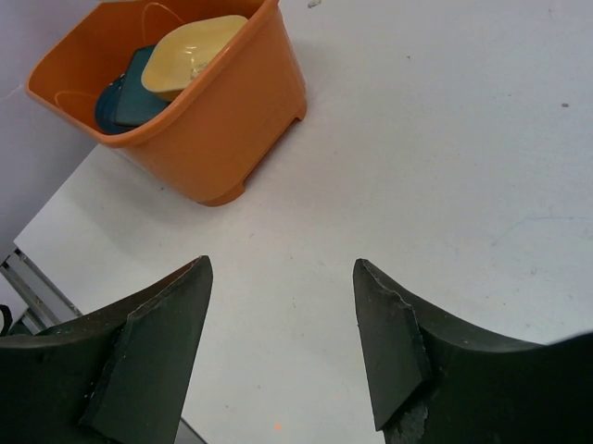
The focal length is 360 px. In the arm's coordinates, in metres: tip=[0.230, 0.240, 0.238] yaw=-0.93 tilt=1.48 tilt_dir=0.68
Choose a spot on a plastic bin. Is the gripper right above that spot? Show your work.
Plastic bin: pixel (205, 143)
Going straight down, the gripper lands at: (382, 373)
Error right in the picture ≈ -0.145 m
Error up in the picture ≈ 0.225 m
Picture right, in the arm's axes = (cos(yaw), sin(yaw)) = (cos(-0.93), sin(-0.93)) = (0.598, -0.802)
Picture up, in the arm's axes = (-sin(yaw), cos(yaw)) = (0.802, 0.598)
Move = error right × picture right + error up × picture up = -0.145 × (0.598, -0.802) + 0.225 × (0.802, 0.598) = (0.094, 0.251) m
New position = tip + move = (0.230, 0.240) + (0.094, 0.251) = (0.324, 0.491) m
Distance to move = √(0.094² + 0.251²) = 0.268 m
Lined up (within 0.02 m)? 0.268 ≥ 0.02, so no
